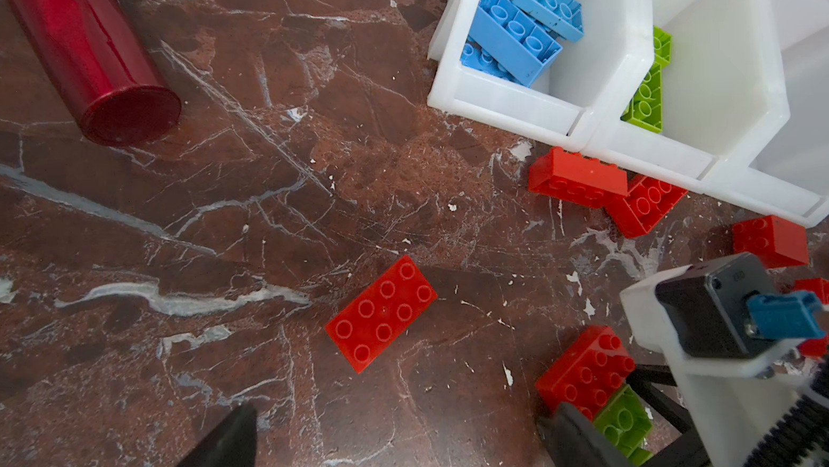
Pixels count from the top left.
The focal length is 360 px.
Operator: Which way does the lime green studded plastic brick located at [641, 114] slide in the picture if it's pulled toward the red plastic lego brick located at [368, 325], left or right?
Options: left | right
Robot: left
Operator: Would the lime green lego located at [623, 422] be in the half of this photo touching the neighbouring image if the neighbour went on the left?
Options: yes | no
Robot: no
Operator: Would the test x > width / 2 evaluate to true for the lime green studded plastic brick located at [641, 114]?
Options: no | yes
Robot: yes
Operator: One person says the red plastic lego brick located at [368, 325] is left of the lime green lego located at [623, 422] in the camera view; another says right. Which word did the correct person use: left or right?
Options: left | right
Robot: left
